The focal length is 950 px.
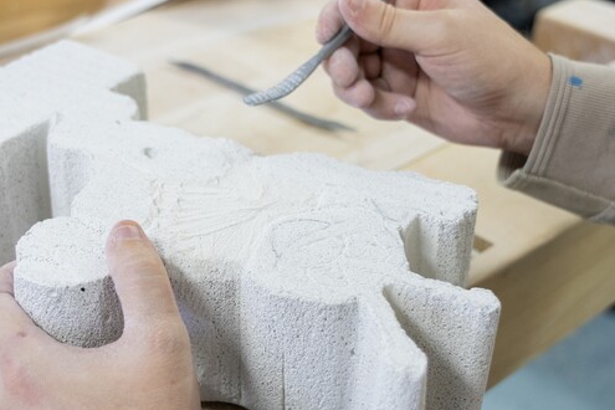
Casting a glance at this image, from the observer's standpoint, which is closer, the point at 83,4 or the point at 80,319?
the point at 80,319

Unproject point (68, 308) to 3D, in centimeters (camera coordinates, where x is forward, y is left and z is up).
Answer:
(66, 17, -7)

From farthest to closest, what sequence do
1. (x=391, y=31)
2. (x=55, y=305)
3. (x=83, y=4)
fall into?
(x=83, y=4), (x=391, y=31), (x=55, y=305)

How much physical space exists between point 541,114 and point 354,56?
0.65ft

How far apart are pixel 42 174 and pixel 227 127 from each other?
28 centimetres

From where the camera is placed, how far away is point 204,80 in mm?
1195

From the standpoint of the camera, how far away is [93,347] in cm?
68

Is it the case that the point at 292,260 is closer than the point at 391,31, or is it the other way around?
the point at 292,260

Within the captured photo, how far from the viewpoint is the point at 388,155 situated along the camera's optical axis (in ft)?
3.45

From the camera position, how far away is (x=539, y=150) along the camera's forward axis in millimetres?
956

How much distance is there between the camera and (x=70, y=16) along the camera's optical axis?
138 cm

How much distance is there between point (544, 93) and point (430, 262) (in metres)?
0.29

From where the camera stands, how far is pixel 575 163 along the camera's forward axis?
0.97 m

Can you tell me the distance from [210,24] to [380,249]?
28.9 inches

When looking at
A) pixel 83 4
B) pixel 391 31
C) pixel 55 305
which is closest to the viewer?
pixel 55 305

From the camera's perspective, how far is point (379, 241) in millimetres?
704

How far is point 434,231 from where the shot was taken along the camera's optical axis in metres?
0.74

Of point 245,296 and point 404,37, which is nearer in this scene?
point 245,296

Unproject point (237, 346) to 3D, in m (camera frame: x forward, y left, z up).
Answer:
(0.71, 0.05, -0.11)

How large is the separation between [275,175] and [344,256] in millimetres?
123

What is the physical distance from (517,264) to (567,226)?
0.10 metres

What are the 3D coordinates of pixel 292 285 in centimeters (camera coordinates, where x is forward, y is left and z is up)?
(65, 1, -6)

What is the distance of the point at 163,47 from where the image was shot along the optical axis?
128 cm
